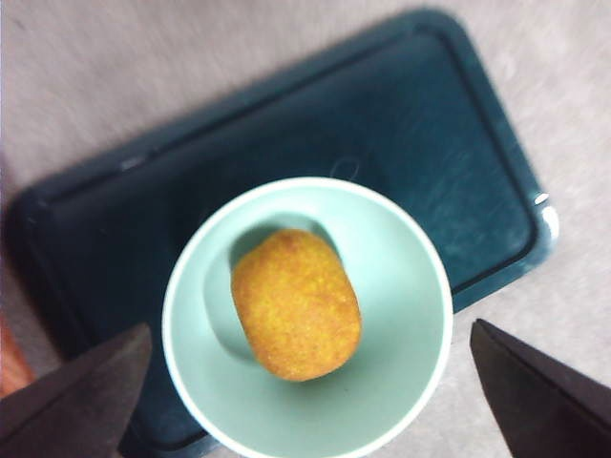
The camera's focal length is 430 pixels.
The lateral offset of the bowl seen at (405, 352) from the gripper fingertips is 4 centimeters to the right.
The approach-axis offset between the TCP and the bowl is 7 centimeters.
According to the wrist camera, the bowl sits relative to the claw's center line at 6 centimeters down.
